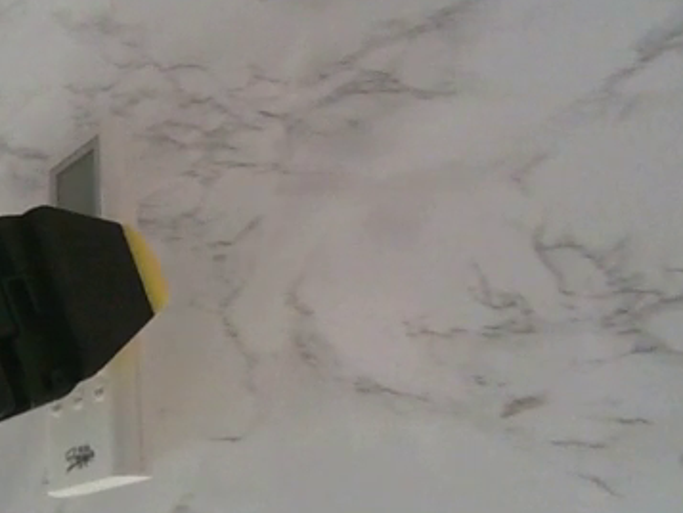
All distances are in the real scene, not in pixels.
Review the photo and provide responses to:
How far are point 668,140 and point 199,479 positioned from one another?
217 millimetres

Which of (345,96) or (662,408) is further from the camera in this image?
(345,96)

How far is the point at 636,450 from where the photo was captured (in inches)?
9.41

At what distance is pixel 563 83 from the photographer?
301mm

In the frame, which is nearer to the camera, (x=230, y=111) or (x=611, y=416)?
(x=611, y=416)

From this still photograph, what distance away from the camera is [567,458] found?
0.810 ft

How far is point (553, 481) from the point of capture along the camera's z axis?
0.25m

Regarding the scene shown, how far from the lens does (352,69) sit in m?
0.36

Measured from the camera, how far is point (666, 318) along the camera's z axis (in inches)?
9.85

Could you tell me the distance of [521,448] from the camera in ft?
0.83

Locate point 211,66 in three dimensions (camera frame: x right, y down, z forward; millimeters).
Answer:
(-72, -104, 408)

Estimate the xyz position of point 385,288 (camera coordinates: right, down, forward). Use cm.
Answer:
(1.6, 1.2, 30.2)

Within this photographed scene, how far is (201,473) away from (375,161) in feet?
0.50

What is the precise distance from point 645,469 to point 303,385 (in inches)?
4.91

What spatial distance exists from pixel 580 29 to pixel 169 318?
0.701ft

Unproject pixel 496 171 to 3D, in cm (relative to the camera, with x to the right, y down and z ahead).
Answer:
(5.8, -3.3, 30.0)

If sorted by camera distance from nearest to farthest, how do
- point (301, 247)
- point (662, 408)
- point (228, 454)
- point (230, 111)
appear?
point (662, 408) < point (228, 454) < point (301, 247) < point (230, 111)

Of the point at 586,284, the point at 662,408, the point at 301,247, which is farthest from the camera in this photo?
the point at 301,247

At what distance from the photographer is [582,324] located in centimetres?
26.1

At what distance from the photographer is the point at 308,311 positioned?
12.40 inches

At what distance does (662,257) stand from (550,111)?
7.3 centimetres

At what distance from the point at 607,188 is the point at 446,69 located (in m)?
0.09
